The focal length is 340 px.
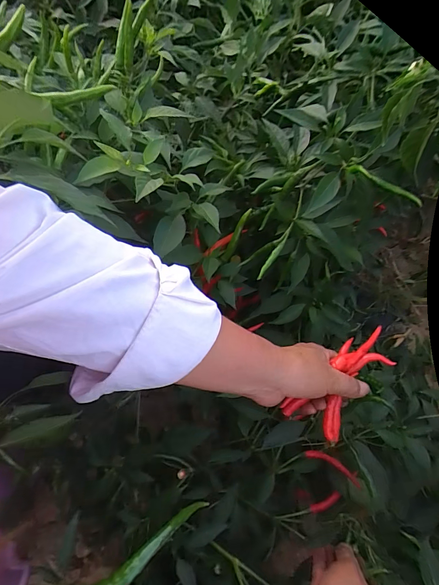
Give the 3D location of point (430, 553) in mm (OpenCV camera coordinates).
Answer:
(243, 301, 390)

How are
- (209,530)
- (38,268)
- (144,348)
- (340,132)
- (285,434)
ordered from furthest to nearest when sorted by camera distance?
(285,434) → (209,530) → (340,132) → (144,348) → (38,268)

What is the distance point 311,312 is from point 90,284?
1.104 ft

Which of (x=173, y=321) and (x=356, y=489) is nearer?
(x=173, y=321)

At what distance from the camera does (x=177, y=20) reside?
0.601 m

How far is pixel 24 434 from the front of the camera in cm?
31.4

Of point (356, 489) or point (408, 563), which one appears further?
point (408, 563)

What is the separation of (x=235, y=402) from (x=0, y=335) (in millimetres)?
313

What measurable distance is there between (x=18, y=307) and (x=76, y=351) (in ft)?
0.164

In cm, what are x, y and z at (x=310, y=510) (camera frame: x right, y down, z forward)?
(12.1, 29.1, 45.2)

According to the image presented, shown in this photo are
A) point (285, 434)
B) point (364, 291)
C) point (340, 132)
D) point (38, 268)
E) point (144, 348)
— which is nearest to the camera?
point (38, 268)

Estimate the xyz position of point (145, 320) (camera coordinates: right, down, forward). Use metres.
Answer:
(-0.051, 0.019, 0.234)

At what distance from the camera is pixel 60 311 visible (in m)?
0.209

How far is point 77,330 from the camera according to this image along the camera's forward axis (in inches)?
8.73

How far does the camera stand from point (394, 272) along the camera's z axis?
2.491ft

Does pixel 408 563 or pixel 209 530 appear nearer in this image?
pixel 209 530

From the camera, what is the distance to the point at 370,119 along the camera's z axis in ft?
0.978

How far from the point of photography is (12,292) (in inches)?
7.50

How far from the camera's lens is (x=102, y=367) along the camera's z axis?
0.247 m

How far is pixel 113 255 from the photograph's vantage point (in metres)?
0.226

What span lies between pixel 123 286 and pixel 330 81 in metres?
0.312

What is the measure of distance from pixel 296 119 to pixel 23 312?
27.5 centimetres

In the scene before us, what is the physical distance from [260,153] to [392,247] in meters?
0.499
